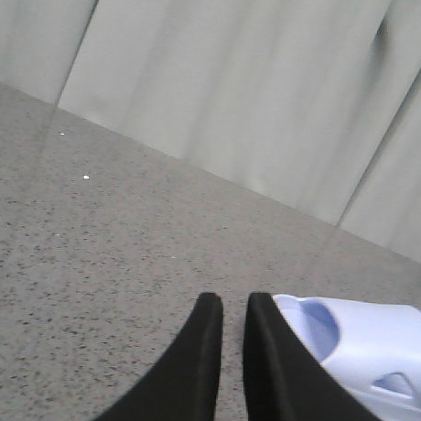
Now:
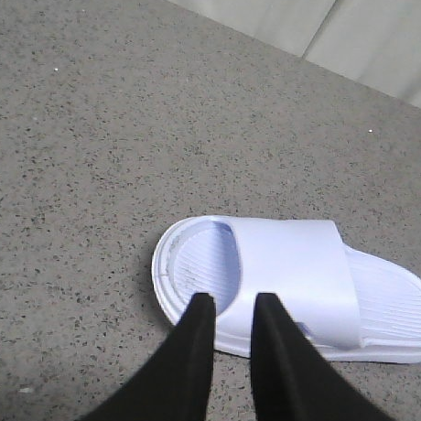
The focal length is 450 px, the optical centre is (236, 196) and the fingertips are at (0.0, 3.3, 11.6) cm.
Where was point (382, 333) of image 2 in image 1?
out of view
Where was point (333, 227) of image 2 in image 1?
out of view
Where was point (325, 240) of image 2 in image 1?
[415, 323]
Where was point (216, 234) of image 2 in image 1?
[302, 316]
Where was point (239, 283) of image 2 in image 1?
[338, 337]
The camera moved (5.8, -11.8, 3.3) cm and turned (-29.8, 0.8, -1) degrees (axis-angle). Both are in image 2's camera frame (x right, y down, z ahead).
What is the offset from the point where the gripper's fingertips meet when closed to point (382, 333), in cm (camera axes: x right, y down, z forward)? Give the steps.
In image 1: out of view, so can't triangulate
Depth by eye ~ 31.0 cm
Right of the camera ~ 9.9 cm
Down from the camera ~ 9.3 cm
From the fingertips = (right, down, depth) - fingertips = (9.9, 9.3, 31.0) - (0.0, 3.3, 11.6) = (9.9, 6.0, 19.4) cm
If I closed now, would that point be between the fingertips? no
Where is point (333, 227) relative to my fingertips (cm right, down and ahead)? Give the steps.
In image 1: out of view, so can't triangulate
Depth by eye ~ 31.9 cm
Right of the camera = (x - centre x) * depth / focal length = (333 - 236) * 31.9 / 450 = 6.9 cm
Down from the camera = (y - centre y) * depth / focal length = (227 - 196) * 31.9 / 450 = 2.2 cm
From the fingertips = (right, down, depth) - fingertips = (6.9, 2.2, 31.9) - (0.0, 3.3, 11.6) = (6.9, -1.1, 20.3) cm
If I closed now, would that point be between the fingertips? no
